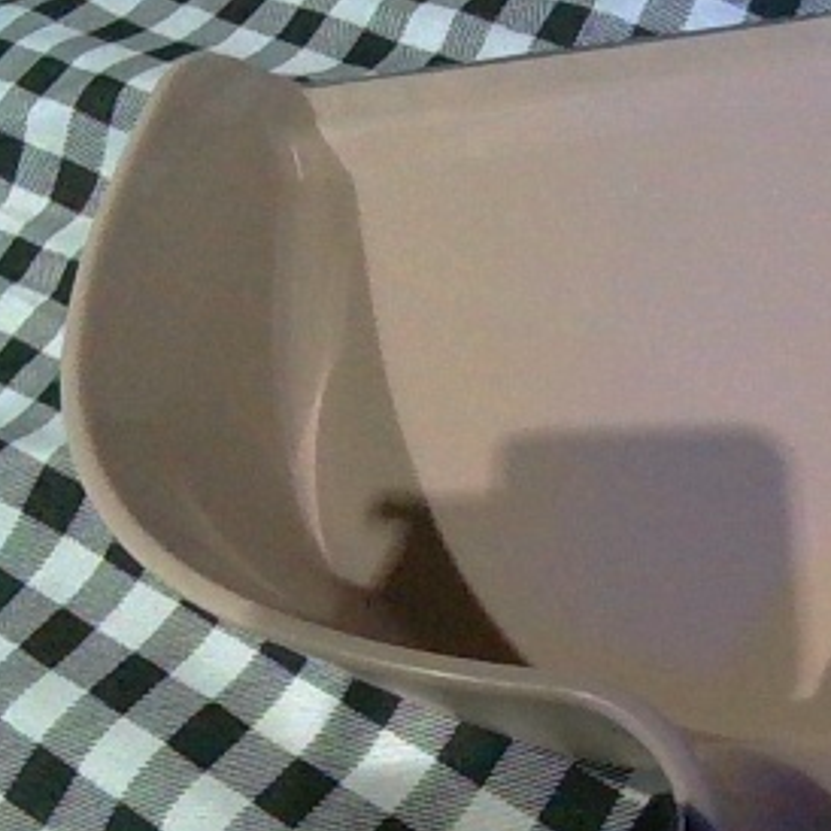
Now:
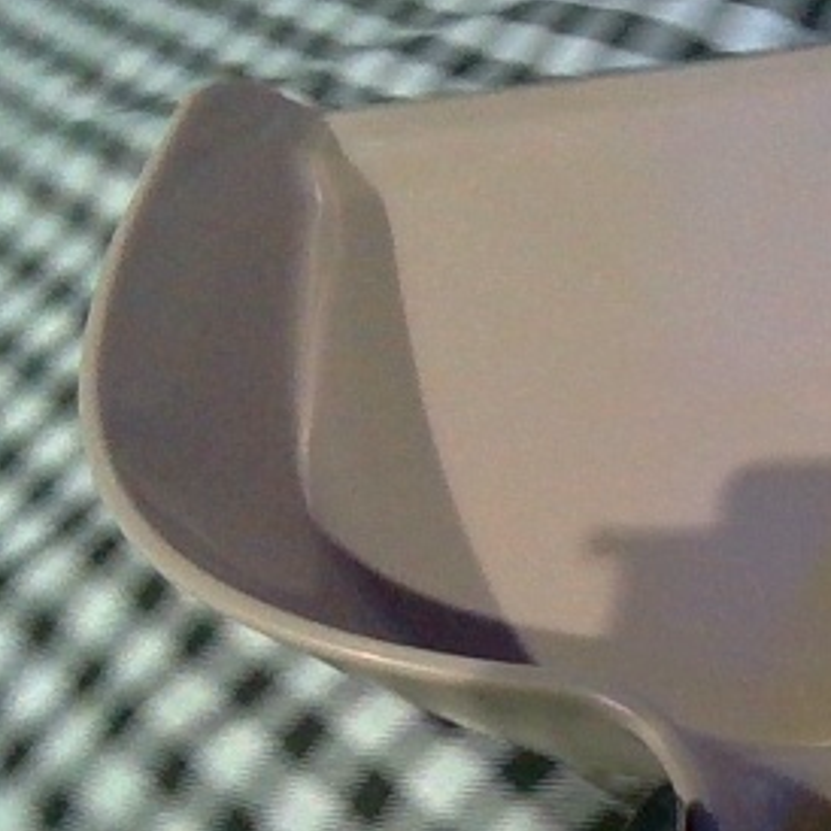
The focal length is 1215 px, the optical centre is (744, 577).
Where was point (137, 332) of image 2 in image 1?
moved
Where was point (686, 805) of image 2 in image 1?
on the gripper
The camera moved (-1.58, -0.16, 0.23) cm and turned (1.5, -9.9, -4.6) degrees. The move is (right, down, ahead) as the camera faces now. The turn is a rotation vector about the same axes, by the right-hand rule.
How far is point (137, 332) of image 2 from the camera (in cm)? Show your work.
Same point in image 1: it moved, so can't triangulate
Depth by eye ≈ 17.5 cm
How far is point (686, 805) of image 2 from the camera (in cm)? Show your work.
Same point in image 1: it moves with the camera, so can't triangulate
Depth by eye ≈ 10.0 cm
